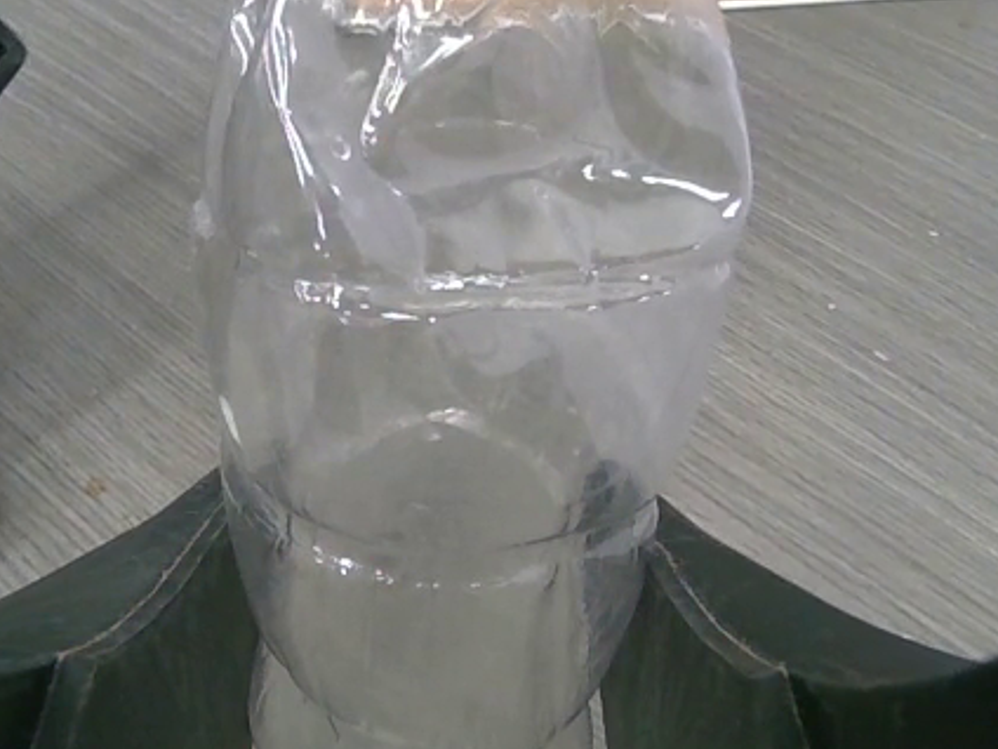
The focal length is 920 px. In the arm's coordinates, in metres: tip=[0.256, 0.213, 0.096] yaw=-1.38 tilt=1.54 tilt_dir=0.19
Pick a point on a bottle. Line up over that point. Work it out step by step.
Bottle: pixel (474, 203)
Where the gripper would land: (431, 477)
Error right in the picture ~ 0.000 m
Error up in the picture ~ -0.006 m (measured parallel to the ground, though from here the point appears above the landing spot)
Picture right, in the arm's axes = (cos(yaw), sin(yaw)) = (cos(-1.38), sin(-1.38)) = (0.190, -0.982)
Picture up, in the arm's axes = (-sin(yaw), cos(yaw)) = (0.982, 0.190)
Move = error right * picture right + error up * picture up = 0.000 * (0.190, -0.982) + (-0.006) * (0.982, 0.190) = (-0.006, -0.001) m
Goal = tip + move = (0.256, 0.213) + (-0.006, -0.001) = (0.250, 0.212) m
Distance to move = sqrt((-0.006)**2 + (-0.001)**2) = 0.006 m
Lined up already (within 0.02 m)? 0.006 < 0.02, so yes
